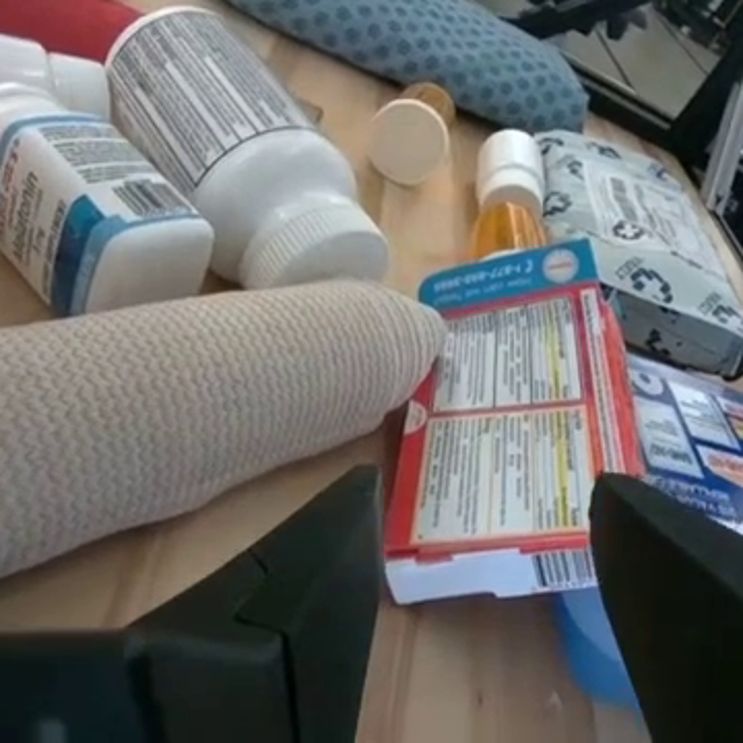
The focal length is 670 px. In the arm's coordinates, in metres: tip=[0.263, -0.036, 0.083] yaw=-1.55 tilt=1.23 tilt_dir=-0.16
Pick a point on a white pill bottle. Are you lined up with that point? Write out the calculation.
White pill bottle: at (102, 236)
Spot straight below the gripper: (371, 627)
Gap right in the picture ~ -0.086 m
Gap up in the picture ~ 0.092 m
Picture right, in the arm's axes = (cos(yaw), sin(yaw)) = (cos(-1.55), sin(-1.55)) = (0.021, -1.000)
Picture up, in the arm's axes = (-sin(yaw), cos(yaw)) = (1.000, 0.021)
Move = gap right * picture right + gap up * picture up = -0.086 * (0.021, -1.000) + 0.092 * (1.000, 0.021) = (0.090, 0.088) m
Target = tip + move = (0.263, -0.036) + (0.090, 0.088) = (0.353, 0.052) m
Length of the move = sqrt(0.090**2 + 0.088**2) = 0.126 m
Lined up (within 0.02 m)? 0.126 >= 0.02, so no
